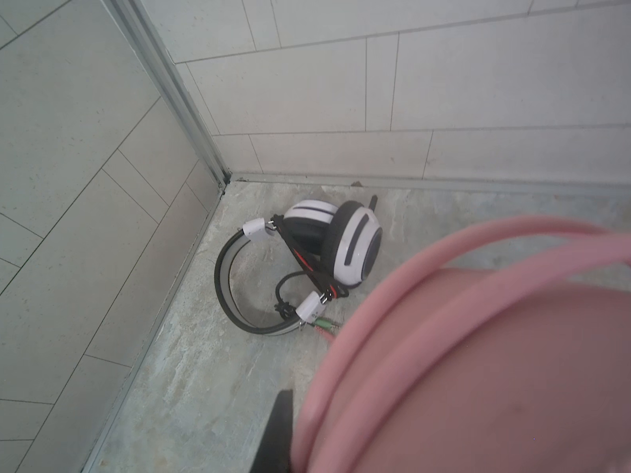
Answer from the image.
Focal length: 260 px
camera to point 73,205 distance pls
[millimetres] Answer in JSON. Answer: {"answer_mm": 317}
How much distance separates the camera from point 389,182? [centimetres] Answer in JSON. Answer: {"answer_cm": 47}
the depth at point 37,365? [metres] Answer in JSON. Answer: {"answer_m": 0.29}
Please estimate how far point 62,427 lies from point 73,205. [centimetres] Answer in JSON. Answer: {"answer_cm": 28}
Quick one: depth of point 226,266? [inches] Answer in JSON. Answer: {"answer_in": 15}
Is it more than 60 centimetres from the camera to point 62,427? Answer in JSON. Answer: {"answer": false}
